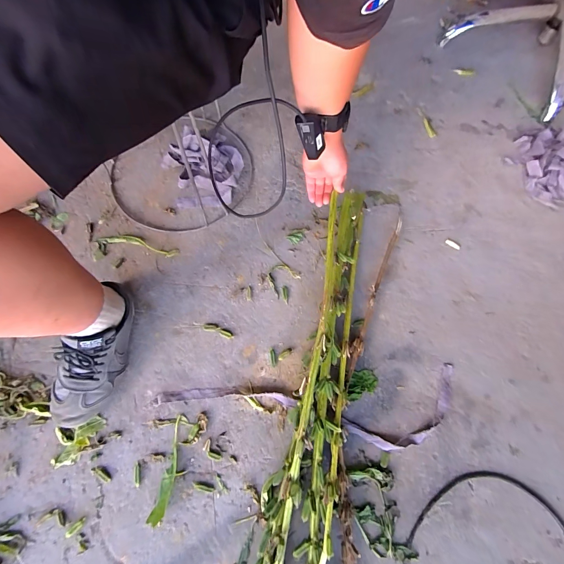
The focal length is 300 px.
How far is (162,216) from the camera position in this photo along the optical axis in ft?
2.276

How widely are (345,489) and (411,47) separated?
46.59 inches

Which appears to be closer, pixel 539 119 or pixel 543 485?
pixel 543 485

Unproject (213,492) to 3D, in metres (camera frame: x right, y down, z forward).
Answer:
(-0.120, 0.365, 0.521)

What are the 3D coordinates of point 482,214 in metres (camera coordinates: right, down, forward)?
(0.481, -0.162, 0.720)

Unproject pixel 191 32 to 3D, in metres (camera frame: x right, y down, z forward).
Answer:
(-0.072, -0.198, 0.238)

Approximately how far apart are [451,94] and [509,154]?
24.0cm

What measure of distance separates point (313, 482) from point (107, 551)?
0.353m

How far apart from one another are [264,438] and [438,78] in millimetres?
1064

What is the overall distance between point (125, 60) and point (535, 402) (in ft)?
2.687

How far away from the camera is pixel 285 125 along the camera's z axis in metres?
0.796

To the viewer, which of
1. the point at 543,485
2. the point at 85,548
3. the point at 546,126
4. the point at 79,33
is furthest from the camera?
the point at 546,126

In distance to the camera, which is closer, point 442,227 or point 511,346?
point 511,346

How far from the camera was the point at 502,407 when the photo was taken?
23.08 inches

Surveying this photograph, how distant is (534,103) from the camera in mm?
864

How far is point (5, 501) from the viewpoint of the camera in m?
0.497

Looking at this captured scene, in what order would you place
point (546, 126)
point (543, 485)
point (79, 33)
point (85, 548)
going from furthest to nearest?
point (546, 126) > point (543, 485) > point (85, 548) > point (79, 33)

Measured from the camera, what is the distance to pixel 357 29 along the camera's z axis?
10.63 inches

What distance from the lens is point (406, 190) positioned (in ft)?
2.432

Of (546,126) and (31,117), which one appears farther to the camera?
(546,126)

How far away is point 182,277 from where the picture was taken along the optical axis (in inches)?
25.55

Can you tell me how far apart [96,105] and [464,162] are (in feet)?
2.733

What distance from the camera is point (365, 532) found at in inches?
20.10
